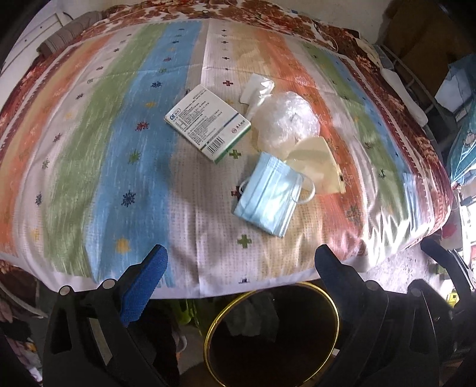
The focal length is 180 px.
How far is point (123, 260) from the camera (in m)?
0.172
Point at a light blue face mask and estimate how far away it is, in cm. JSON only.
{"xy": [270, 198], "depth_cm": 20.7}
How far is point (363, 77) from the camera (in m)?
0.566
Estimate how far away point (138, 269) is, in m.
0.079
